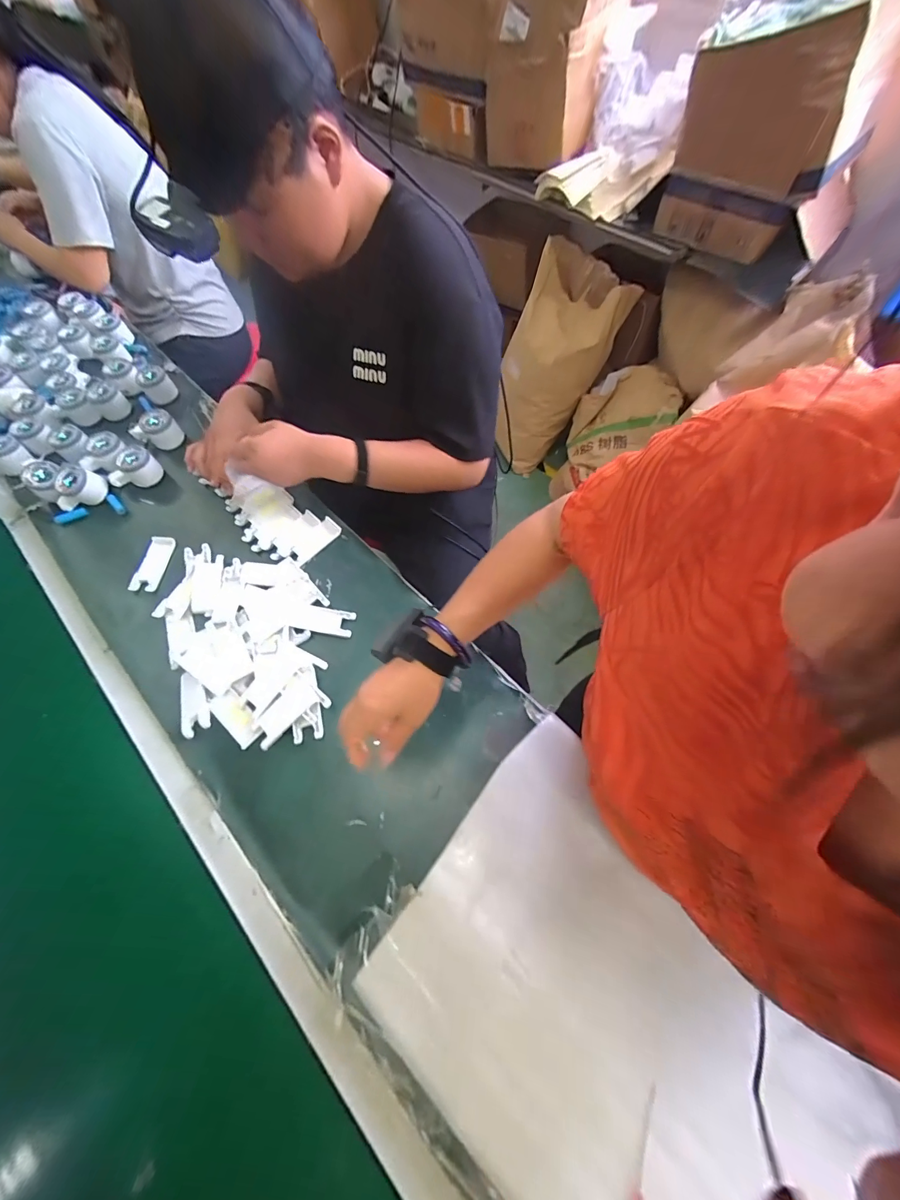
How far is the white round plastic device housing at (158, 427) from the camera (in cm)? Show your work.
Edges: (144, 411), (174, 450)
Physical size ≈ 9.7 cm
Size in pixels = √((174 − 144)² + (450 − 411)²) = 49 px
Focal length ≈ 400 px
Distance = focal length × physical size ÷ size in pixels = 400 × 9.7 ÷ 49 = 79.2 cm
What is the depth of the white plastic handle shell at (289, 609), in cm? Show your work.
Edges: (242, 610), (345, 616)
Physical size ≈ 16.3 cm
Size in pixels = √((345 − 242)² + (616 − 610)²) = 103 px
Distance = focal length × physical size ÷ size in pixels = 400 × 16.3 ÷ 103 = 63.3 cm
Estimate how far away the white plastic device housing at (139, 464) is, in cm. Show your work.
Edges: (108, 475), (164, 475)
Physical size ≈ 10.7 cm
Size in pixels = 164 − 108 = 56 px
Distance = focal length × physical size ÷ size in pixels = 400 × 10.7 ÷ 56 = 76.4 cm
